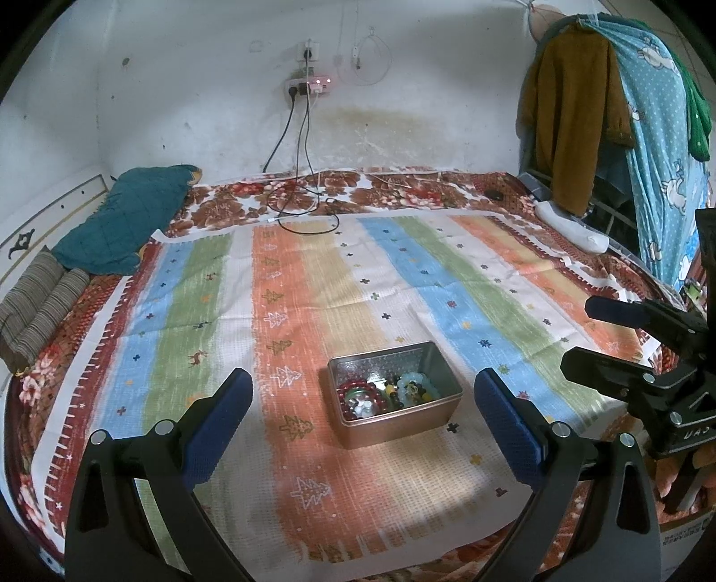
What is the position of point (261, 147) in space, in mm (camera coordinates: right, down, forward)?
(-410, -599, 946)

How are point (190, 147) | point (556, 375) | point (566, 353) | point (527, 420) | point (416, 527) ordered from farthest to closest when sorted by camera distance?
point (190, 147), point (556, 375), point (416, 527), point (566, 353), point (527, 420)

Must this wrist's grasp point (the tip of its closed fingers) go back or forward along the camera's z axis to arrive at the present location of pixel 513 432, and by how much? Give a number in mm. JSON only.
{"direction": "back", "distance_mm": 58}

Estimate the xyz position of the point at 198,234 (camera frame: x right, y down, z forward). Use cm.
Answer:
(-50.0, -18.5, 71.7)

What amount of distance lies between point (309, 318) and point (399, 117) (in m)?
1.002

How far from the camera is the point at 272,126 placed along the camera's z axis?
2.956 ft

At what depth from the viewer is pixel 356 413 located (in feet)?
1.055

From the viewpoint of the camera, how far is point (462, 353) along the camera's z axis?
1.365 feet

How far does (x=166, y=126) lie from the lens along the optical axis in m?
0.743

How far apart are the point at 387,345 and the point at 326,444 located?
0.628 ft

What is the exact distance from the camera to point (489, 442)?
283mm

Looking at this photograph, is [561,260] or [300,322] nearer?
[300,322]

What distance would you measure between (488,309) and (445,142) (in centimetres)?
97.2

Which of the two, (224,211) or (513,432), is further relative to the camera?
(224,211)

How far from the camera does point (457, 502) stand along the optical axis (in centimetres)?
21.9

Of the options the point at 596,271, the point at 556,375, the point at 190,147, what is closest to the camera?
the point at 556,375

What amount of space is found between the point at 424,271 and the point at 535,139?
1173 mm

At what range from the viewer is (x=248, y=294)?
0.504 m

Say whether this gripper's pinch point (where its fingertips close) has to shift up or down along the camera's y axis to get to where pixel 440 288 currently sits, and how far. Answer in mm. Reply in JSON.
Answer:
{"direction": "up", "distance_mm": 49}

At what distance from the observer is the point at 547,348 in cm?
42.5

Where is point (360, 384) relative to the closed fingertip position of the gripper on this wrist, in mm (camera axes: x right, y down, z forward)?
(-2, 84, 223)

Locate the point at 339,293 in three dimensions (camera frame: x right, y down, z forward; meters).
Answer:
(-0.045, -0.003, 0.532)

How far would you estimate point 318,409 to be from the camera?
323mm

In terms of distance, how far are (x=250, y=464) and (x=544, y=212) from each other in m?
1.340

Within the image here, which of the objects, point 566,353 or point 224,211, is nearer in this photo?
point 566,353

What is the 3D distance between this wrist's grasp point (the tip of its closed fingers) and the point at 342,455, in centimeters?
21.1

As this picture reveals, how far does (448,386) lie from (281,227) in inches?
25.08
